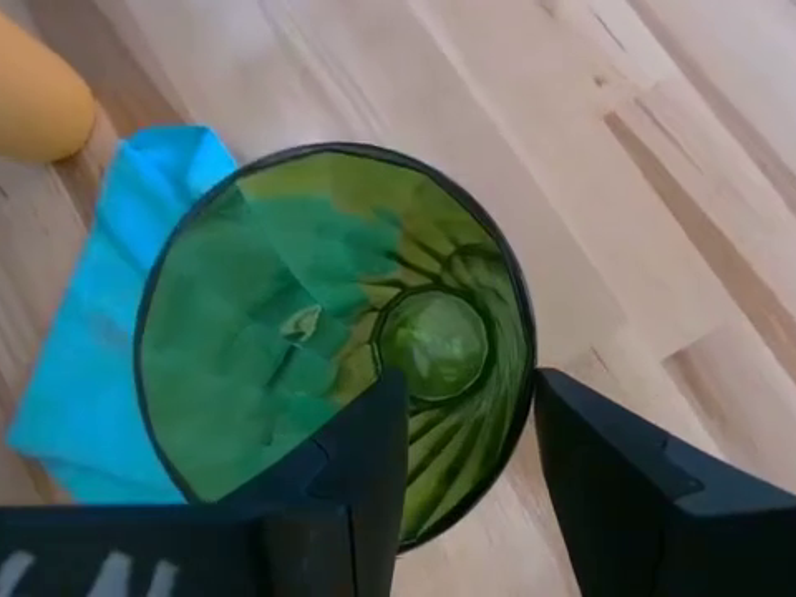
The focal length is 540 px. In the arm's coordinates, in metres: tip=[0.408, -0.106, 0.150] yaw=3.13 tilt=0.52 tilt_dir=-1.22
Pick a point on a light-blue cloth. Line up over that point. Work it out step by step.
Light-blue cloth: pixel (78, 430)
Where the gripper would land: (514, 380)
Offset right in the picture ≈ -0.226 m
Offset up in the picture ≈ -0.027 m
Picture right, in the arm's axes = (cos(yaw), sin(yaw)) = (cos(3.13), sin(3.13)) = (-1.000, 0.012)
Picture up, in the arm's axes = (-sin(yaw), cos(yaw)) = (-0.012, -1.000)
Move = offset right × picture right + offset up × picture up = -0.226 × (-1.000, 0.012) + (-0.027) × (-0.012, -1.000) = (0.226, 0.024) m
New position = tip + move = (0.408, -0.106) + (0.226, 0.024) = (0.634, -0.082) m
Length of the move = √(0.226² + 0.024²) = 0.227 m
Lined up already (within 0.02 m)? 0.227 ≥ 0.02, so no
